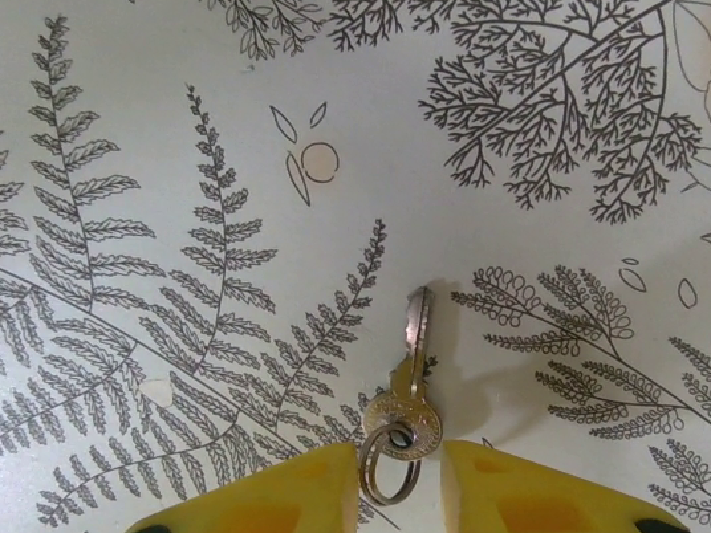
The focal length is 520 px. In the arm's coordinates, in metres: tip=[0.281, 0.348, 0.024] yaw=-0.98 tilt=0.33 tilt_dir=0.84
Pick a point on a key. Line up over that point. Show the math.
Key: at (415, 373)
Going straight down, the gripper lands at: (403, 444)
Offset right in the image ≈ 0.003 m
Offset up in the image ≈ 0.015 m
Image right, in the arm's axes = (cos(yaw), sin(yaw)) = (cos(-0.98), sin(-0.98)) = (0.557, -0.830)
Image up, in the arm's axes = (-sin(yaw), cos(yaw)) = (0.830, 0.557)
Move = offset right × image right + offset up × image up = 0.003 × (0.557, -0.830) + 0.015 × (0.830, 0.557) = (0.014, 0.006) m
New position = tip + move = (0.281, 0.348) + (0.014, 0.006) = (0.295, 0.354) m
Length of the move = √(0.014² + 0.006²) = 0.015 m
Lined up already (within 0.02 m)? 0.015 < 0.02, so yes
